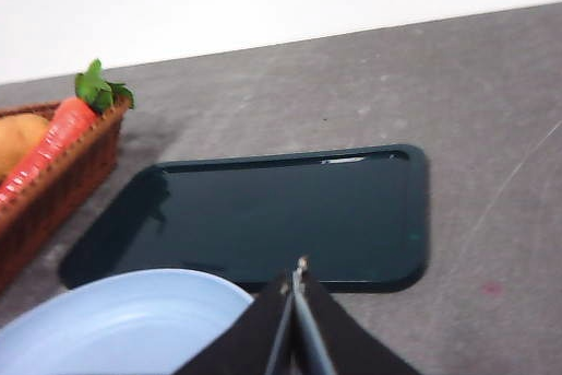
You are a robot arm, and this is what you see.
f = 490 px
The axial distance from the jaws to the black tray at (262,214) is two hundred thirty-four millimetres.
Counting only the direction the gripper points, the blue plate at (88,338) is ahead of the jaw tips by one hundred forty-three millimetres.
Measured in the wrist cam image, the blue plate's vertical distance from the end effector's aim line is one hundred twenty-two millimetres down.
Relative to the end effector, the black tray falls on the left.
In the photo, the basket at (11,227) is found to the left of the gripper.
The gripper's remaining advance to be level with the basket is two hundred thirteen millimetres.
